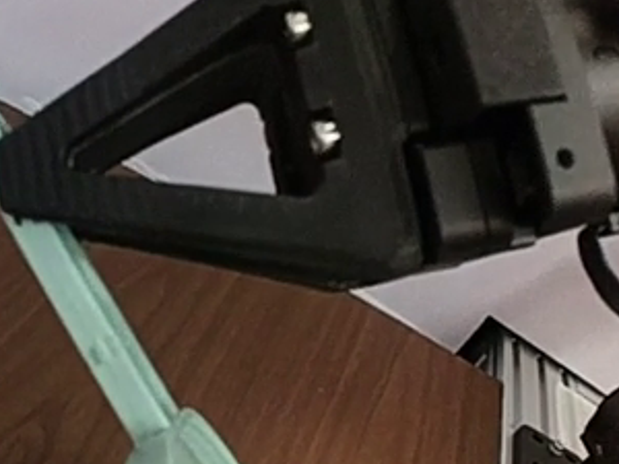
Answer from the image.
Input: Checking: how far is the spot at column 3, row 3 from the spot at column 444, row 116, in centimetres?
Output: ~56.6 cm
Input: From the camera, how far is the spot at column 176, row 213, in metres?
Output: About 0.124 m from the camera.
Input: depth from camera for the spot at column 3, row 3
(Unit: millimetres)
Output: That's 562 mm.
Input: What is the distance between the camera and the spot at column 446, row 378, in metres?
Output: It's about 0.522 m away.
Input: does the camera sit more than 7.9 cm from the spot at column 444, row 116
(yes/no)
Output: yes
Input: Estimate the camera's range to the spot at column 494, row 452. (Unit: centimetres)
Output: Looks like 47.9 cm.
